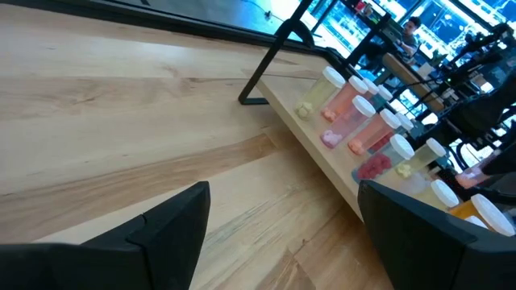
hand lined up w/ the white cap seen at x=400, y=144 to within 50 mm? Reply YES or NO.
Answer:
NO.
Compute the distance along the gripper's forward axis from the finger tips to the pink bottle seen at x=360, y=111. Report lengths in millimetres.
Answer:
168 mm.
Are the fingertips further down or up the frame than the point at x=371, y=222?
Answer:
Up.
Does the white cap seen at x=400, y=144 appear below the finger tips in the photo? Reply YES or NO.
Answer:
NO.
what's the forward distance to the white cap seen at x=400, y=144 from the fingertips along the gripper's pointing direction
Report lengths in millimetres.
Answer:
142 mm.
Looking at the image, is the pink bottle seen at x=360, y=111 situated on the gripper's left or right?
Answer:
Right.
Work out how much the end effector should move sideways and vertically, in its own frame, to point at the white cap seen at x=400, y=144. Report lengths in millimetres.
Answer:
Right 125 mm; down 28 mm.
